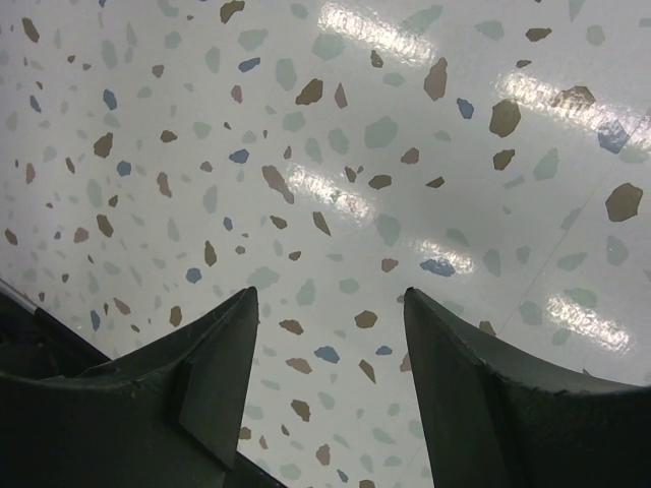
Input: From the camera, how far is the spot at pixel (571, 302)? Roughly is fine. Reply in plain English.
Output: 21 cm from the camera.
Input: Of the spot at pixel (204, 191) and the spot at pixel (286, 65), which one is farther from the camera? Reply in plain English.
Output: The farther one is the spot at pixel (204, 191).
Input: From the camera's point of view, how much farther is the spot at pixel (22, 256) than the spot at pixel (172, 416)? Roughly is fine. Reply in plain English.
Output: The gap is 32 cm.
